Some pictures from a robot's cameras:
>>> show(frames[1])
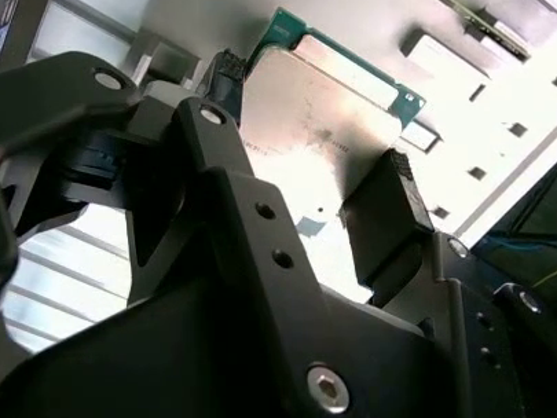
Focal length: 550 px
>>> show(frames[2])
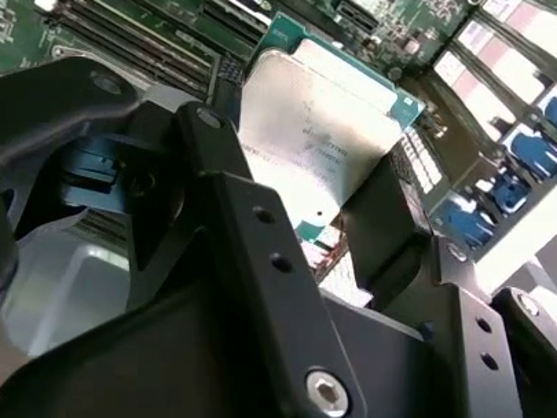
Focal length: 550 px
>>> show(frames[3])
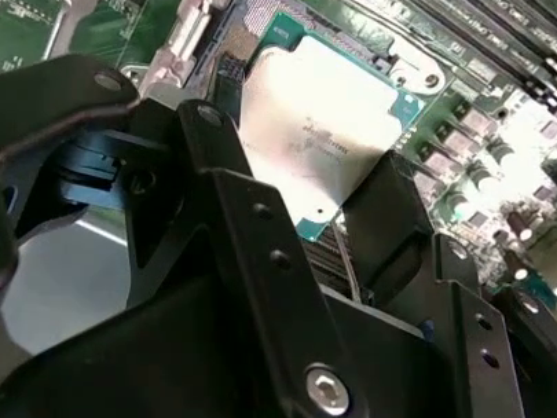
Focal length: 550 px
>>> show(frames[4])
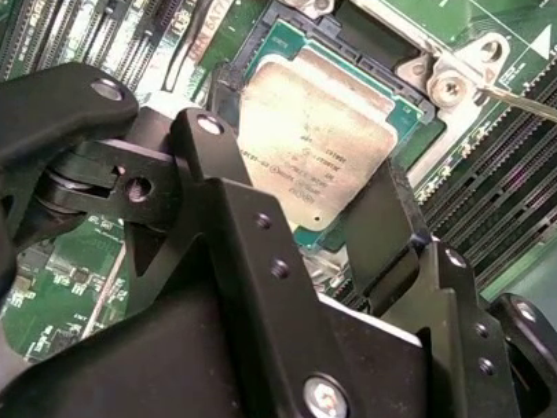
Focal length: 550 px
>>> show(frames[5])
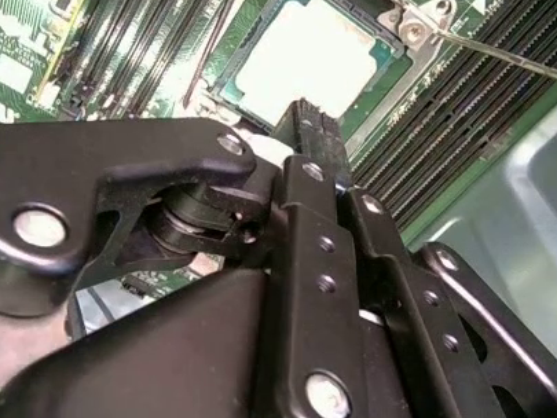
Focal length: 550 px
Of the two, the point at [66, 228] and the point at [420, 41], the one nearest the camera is the point at [66, 228].
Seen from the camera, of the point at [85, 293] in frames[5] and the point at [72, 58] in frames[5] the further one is the point at [85, 293] in frames[5].
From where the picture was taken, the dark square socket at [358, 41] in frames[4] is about 138 millimeters away.
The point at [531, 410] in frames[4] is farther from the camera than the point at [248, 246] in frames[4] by 28 millimeters.
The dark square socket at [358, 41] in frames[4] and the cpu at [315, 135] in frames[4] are 25 millimeters apart.
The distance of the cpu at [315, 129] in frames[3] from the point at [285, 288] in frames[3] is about 81 millimeters.
